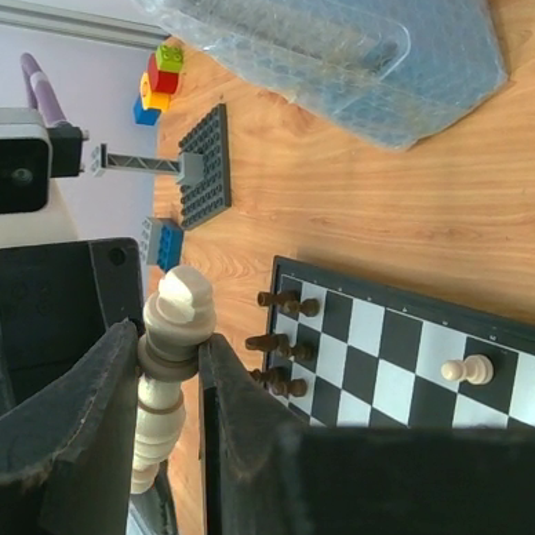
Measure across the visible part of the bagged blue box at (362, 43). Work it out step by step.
Physical size ≈ 18.3 cm
Endpoints: (186, 43), (498, 43)
Size in the image = 498 - 186 = 312 px
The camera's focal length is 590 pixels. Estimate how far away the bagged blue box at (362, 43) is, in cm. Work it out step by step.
Distance = focal length · physical size / size in the image = 590 · 18.3 / 312 = 34.6 cm
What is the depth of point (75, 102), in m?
0.93
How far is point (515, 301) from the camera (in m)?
0.34
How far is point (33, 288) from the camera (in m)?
0.24
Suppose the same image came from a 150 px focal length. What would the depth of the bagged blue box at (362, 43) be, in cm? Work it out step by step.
Distance = focal length · physical size / size in the image = 150 · 18.3 / 312 = 8.8 cm
